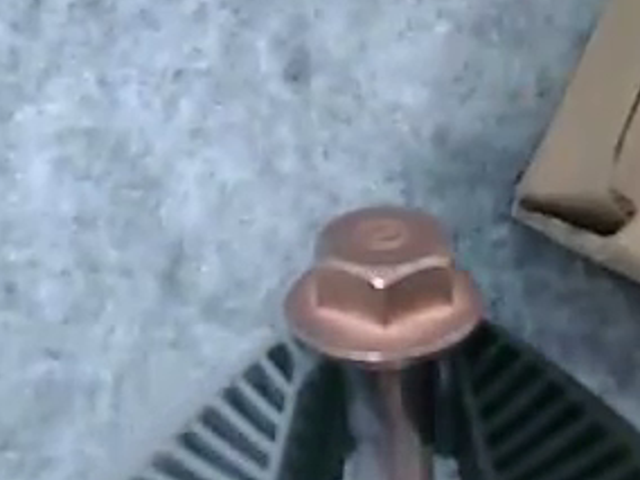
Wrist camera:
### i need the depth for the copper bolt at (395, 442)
0.117 m.

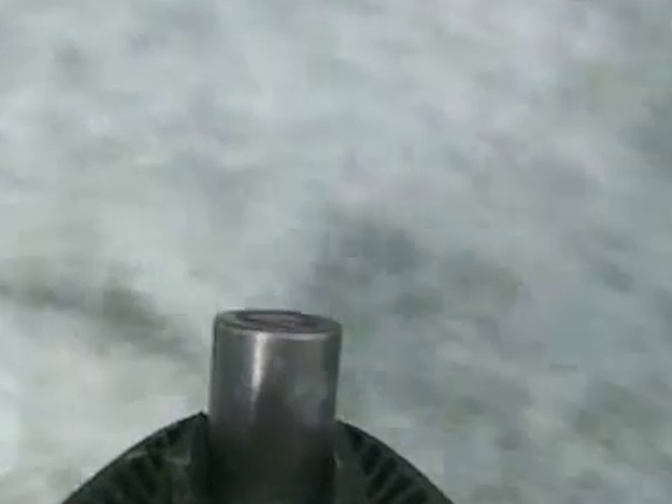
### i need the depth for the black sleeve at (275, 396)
0.107 m.

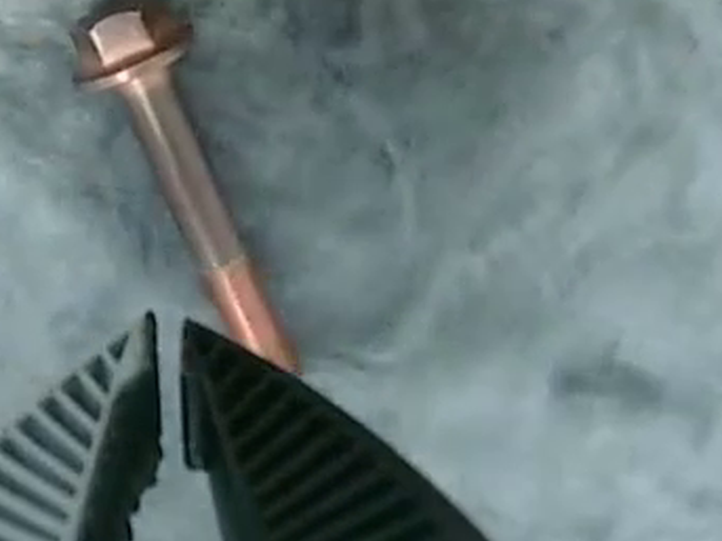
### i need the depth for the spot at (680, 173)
0.183 m.

